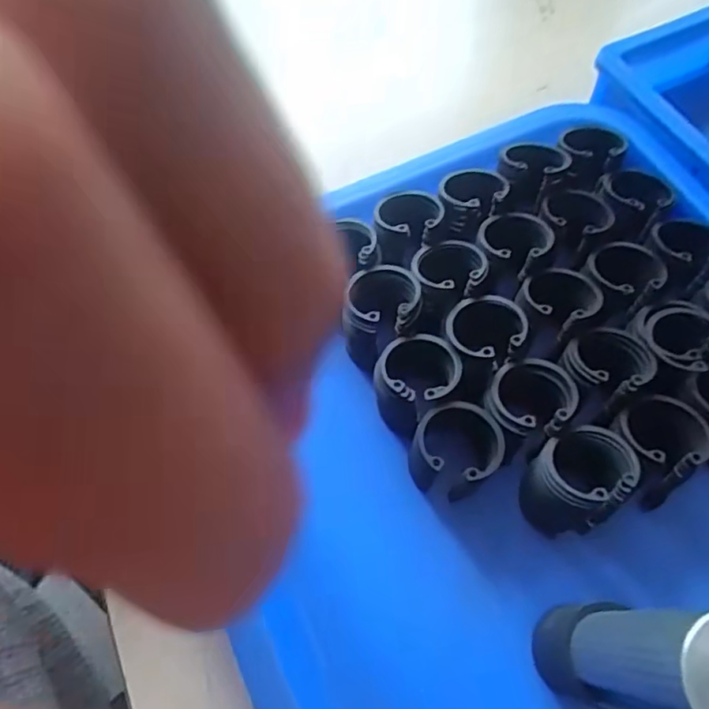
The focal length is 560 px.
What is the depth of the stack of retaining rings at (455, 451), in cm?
25.4
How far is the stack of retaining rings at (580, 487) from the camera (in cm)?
24.3
